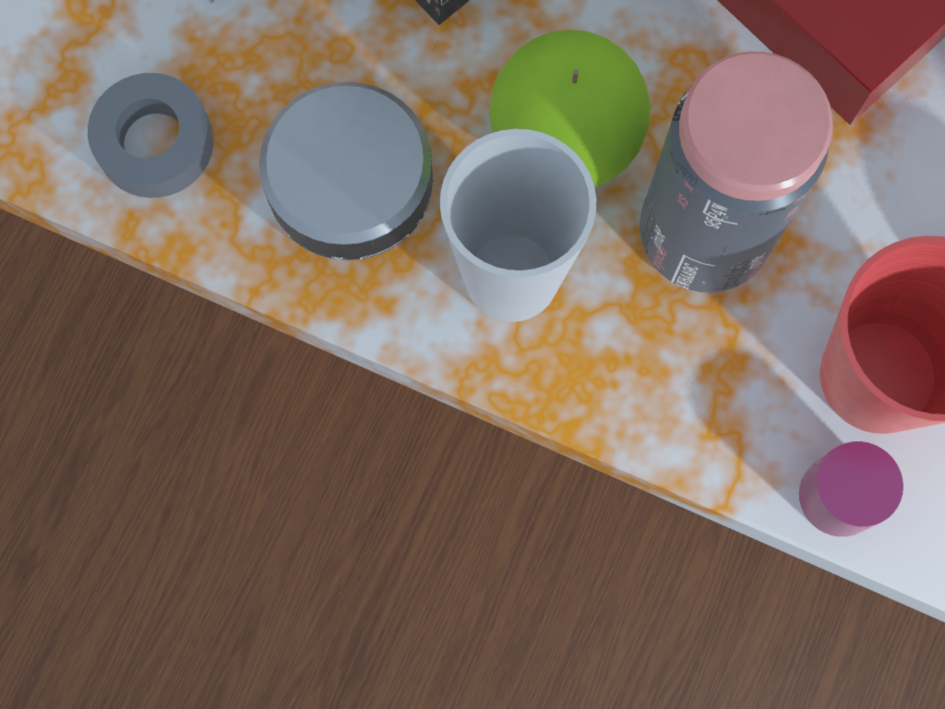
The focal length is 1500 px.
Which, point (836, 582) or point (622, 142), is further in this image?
point (836, 582)

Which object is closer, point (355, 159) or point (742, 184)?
point (742, 184)

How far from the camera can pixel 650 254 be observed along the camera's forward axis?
0.746 metres

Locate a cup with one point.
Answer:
[516,219]

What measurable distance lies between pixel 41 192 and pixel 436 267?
206mm

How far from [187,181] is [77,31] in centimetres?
10.6

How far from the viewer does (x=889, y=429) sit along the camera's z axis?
70.8 centimetres

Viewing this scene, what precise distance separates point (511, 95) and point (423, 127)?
0.174 ft

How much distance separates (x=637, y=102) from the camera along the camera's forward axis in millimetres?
714

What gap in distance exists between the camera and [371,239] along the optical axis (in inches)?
28.68

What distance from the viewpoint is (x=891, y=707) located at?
1345 mm

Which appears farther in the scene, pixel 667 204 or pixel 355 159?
pixel 355 159

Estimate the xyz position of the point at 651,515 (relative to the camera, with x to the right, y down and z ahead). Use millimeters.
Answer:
(165, 149, 1386)

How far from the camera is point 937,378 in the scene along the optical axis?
0.736 meters

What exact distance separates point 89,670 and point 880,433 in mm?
860

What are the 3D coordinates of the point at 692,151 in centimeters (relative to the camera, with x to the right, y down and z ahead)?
(9.1, -8.3, 61.7)

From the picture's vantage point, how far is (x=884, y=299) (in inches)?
28.29

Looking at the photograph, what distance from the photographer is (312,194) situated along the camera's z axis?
730 millimetres
